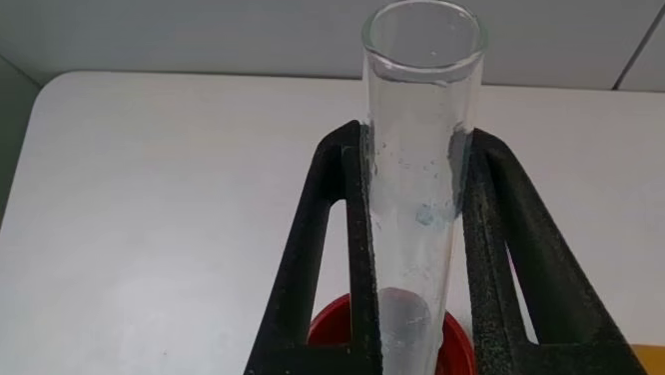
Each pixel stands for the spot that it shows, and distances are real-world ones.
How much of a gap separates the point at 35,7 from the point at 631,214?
37.7 centimetres

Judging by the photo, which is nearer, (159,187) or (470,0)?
(470,0)

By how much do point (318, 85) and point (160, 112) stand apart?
11.1 cm

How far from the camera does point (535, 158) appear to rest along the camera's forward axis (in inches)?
15.76

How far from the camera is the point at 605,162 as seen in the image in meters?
0.393

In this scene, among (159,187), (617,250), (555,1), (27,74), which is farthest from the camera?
(27,74)

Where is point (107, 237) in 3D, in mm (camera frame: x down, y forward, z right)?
(32, 425, -145)

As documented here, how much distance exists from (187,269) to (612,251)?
260mm

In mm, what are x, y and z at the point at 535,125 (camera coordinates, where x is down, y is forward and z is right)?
(-40, 407, 131)

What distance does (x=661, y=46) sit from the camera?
0.349 m

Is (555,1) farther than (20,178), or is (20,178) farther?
(20,178)

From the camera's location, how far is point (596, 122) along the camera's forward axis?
40.1 cm

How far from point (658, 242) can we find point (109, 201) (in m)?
0.347

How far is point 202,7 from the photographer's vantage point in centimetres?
36.4

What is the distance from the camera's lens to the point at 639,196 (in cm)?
38.4

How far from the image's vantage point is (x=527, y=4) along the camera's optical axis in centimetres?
32.5

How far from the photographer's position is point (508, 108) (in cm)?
41.2

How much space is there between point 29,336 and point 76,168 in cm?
11.1

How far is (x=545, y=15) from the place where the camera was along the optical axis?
333mm

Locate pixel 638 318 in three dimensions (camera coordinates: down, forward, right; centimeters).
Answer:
(7.5, 36.4, 17.7)

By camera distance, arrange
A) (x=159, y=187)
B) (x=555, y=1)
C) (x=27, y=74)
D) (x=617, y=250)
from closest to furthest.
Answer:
(x=555, y=1) < (x=617, y=250) < (x=159, y=187) < (x=27, y=74)

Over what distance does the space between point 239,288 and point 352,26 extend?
6.80 inches

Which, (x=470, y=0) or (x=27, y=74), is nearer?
(x=470, y=0)
